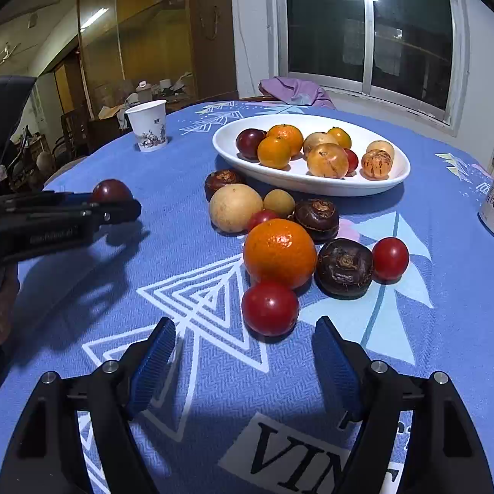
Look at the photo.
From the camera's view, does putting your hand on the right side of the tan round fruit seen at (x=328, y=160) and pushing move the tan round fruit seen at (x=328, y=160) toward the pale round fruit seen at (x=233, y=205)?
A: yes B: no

A

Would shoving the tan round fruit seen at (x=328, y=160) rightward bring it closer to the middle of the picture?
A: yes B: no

B

